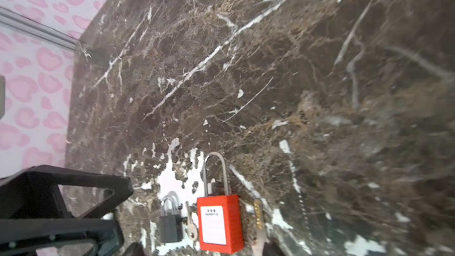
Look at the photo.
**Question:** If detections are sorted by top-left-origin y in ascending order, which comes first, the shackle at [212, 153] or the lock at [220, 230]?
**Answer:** the shackle

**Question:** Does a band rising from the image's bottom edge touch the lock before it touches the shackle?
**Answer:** yes

